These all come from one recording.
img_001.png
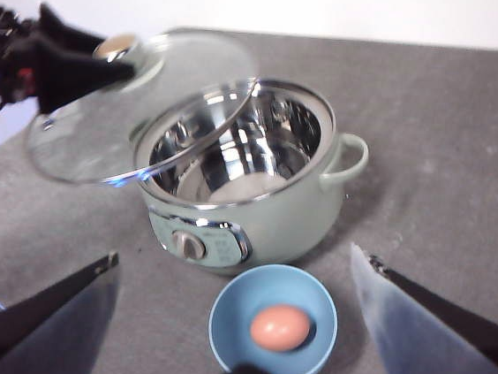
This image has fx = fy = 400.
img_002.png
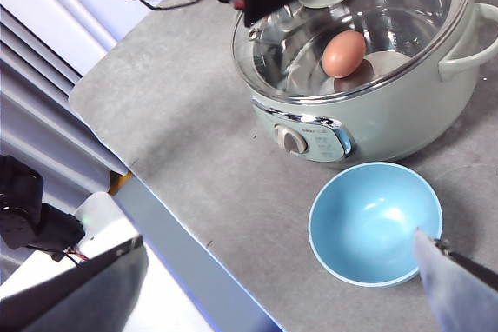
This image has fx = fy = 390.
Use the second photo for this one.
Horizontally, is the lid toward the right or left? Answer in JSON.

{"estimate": "right"}

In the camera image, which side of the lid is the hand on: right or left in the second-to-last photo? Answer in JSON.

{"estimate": "right"}

